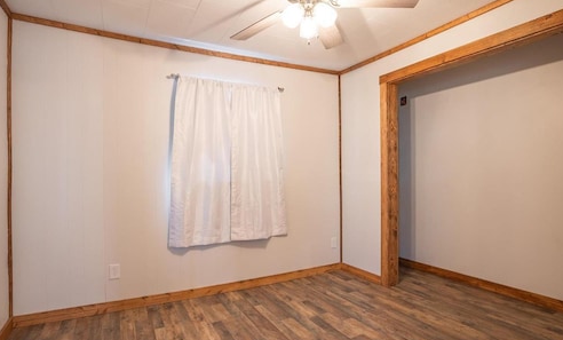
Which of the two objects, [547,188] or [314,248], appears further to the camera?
[314,248]

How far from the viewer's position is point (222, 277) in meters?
3.21

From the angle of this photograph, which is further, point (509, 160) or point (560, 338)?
point (509, 160)

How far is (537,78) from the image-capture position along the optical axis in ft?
9.11

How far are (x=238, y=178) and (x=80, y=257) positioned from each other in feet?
4.85

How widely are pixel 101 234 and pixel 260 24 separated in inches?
83.9

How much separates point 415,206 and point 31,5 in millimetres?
4138

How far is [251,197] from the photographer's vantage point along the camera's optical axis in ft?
10.8

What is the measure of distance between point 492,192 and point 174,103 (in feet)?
10.6

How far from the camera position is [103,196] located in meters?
2.77

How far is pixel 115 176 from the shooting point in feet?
9.21

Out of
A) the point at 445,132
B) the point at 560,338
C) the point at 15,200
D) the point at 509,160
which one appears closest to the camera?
the point at 560,338

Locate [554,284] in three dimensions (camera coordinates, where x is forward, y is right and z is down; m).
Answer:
(2.62, 2.34, 0.98)

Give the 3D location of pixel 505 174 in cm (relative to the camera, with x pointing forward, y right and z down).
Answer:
(301, 218, 5)

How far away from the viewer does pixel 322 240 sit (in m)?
3.77

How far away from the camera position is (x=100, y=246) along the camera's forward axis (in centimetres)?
274

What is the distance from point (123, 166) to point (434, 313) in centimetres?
293

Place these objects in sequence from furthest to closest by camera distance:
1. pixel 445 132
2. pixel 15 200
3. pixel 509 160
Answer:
pixel 445 132
pixel 509 160
pixel 15 200

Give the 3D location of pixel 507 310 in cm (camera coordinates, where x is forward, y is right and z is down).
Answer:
(260, 191, 119)

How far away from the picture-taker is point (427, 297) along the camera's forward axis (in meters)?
2.94

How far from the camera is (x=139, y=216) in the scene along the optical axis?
2886 millimetres

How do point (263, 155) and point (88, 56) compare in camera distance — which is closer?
point (88, 56)

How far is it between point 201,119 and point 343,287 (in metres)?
2.21
